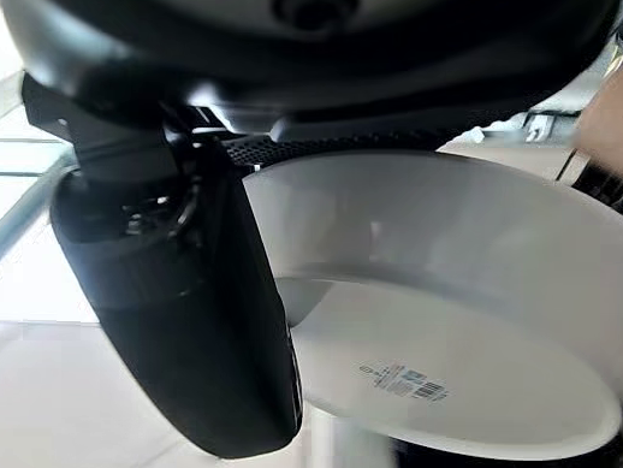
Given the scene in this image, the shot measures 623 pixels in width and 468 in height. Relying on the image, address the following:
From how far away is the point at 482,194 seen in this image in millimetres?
94

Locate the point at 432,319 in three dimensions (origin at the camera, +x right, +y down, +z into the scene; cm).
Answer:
(3.7, 2.7, 11.3)

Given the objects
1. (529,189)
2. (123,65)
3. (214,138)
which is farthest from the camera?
(529,189)

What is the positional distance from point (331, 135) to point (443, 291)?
5.4cm

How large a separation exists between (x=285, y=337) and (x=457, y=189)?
0.06 metres

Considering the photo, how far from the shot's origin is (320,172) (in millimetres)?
105

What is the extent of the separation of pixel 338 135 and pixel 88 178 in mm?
44

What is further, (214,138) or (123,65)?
(214,138)

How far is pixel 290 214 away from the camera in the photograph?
0.11 m

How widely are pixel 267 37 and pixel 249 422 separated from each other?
0.07 metres

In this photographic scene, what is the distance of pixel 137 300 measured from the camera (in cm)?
6.2

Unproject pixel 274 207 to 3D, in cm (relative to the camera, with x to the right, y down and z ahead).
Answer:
(-1.1, -0.8, 11.1)

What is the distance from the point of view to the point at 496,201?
0.09 metres

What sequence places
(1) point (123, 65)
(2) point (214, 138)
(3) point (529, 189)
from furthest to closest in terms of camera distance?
(3) point (529, 189) > (2) point (214, 138) > (1) point (123, 65)

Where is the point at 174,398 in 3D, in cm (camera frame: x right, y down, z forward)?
(-2.9, 3.4, 7.2)

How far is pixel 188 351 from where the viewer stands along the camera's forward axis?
6.7 cm

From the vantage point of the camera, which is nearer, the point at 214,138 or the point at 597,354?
the point at 214,138

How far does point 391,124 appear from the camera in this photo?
0.211ft

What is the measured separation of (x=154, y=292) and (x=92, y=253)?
0.039ft

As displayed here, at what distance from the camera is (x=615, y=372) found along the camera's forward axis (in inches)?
4.43

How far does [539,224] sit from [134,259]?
0.315 ft

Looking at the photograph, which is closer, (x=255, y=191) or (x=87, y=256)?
(x=87, y=256)

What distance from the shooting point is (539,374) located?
12.2cm
